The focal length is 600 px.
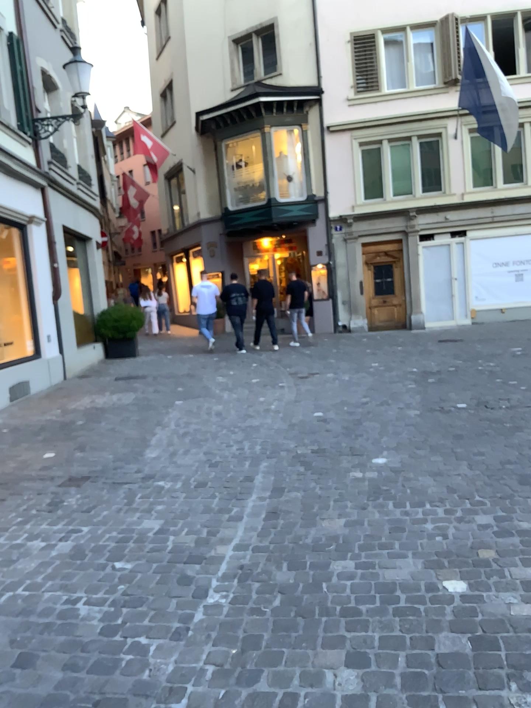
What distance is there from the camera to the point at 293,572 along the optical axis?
2.64m

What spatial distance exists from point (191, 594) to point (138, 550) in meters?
0.57

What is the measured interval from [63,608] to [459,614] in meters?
1.60

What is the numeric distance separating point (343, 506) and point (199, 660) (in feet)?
4.77

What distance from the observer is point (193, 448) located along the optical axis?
4.91m

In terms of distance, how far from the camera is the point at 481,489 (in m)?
3.35

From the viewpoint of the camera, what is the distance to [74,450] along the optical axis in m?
4.98

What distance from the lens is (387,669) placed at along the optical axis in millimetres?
1928

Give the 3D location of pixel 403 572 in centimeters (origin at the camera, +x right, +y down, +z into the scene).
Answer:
(59, 96, 253)

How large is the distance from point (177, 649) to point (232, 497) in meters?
1.52

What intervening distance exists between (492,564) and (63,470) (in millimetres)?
3133

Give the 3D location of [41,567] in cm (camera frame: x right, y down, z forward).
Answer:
(-109, 108, 291)

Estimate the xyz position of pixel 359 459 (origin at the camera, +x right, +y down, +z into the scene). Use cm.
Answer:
(67, 80, 420)

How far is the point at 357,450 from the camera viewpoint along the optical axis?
14.5 ft

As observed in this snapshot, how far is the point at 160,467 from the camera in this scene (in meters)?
4.41

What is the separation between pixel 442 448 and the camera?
165 inches

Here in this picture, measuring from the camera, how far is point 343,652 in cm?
204
